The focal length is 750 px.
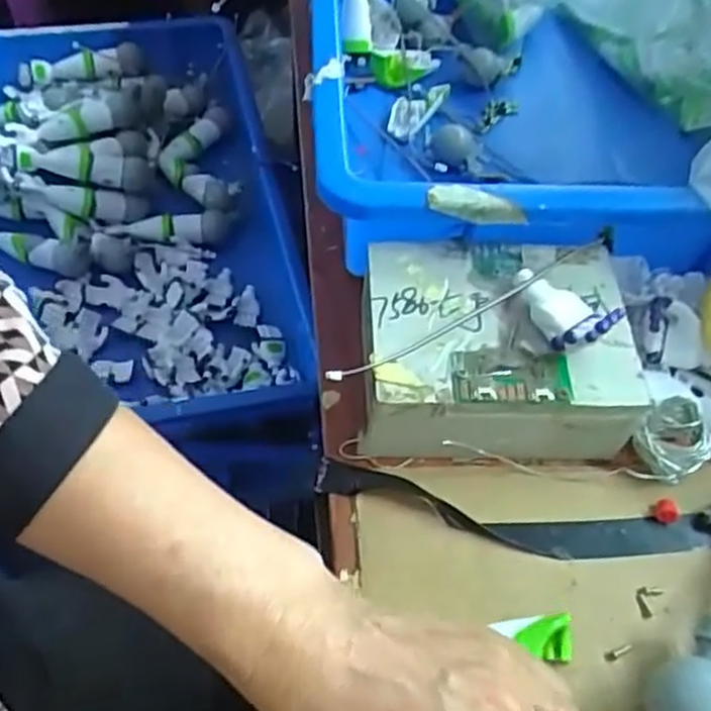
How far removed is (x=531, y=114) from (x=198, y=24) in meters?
0.575

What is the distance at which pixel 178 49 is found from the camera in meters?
0.917

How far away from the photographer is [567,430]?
0.337m

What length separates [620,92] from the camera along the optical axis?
1.735 ft

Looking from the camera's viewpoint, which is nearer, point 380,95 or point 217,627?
point 217,627

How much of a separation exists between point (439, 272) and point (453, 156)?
0.131 m

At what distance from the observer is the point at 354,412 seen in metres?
0.369

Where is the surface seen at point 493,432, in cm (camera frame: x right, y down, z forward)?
(6.2, 3.5, 33.7)

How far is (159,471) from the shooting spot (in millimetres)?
270

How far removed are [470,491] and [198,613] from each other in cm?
14.2

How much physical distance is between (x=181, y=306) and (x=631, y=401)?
0.534 meters

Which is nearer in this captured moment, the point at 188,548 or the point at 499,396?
the point at 188,548

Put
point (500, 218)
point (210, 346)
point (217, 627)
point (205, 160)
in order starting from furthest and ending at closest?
point (205, 160) → point (210, 346) → point (500, 218) → point (217, 627)

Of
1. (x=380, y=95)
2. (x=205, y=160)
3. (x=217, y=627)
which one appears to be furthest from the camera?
(x=205, y=160)

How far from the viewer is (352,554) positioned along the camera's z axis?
332 millimetres

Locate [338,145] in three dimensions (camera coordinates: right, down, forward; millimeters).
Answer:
(-8, -103, 368)

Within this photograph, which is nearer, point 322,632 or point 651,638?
point 322,632

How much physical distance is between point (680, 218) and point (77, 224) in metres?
0.615

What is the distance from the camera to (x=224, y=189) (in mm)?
822

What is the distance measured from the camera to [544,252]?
1.208 feet

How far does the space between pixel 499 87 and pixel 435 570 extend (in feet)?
1.108

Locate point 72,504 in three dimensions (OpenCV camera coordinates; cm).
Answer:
(-9.7, 5.1, 25.6)

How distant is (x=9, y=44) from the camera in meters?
0.881
